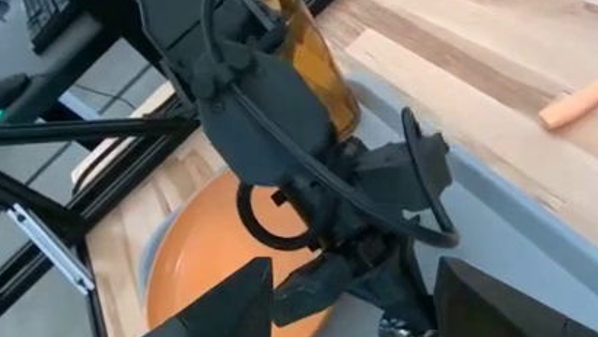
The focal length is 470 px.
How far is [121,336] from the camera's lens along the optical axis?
1.864ft

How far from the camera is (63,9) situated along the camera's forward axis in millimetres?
1219

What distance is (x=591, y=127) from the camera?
1.294 ft

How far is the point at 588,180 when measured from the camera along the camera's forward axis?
37.1 centimetres

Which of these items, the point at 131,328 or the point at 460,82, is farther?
the point at 131,328

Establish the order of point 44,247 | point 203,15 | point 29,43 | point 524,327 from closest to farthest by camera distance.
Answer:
point 524,327, point 203,15, point 44,247, point 29,43

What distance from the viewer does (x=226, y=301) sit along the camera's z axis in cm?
7.9

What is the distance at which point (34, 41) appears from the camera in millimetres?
1253

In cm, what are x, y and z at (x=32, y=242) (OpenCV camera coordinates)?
(-42.9, 12.0, 75.7)

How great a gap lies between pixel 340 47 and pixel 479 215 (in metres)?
0.345

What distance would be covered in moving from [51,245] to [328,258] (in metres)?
0.523

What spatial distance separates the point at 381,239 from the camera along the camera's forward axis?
0.973 ft

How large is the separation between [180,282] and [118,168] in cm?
29.1

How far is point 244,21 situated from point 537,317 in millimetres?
286

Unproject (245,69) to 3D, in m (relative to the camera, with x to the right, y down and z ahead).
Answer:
(-0.029, -0.054, 0.262)

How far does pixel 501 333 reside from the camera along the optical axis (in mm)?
71

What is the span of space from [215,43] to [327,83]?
23.3 centimetres

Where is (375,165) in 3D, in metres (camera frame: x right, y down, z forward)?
(0.049, -0.002, 0.302)

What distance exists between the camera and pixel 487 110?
463 millimetres

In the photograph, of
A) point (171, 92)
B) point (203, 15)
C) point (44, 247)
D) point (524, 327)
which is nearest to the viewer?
point (524, 327)

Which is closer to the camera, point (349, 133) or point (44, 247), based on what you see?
point (349, 133)

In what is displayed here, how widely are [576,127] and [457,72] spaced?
0.148m

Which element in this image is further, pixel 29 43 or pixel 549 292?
pixel 29 43
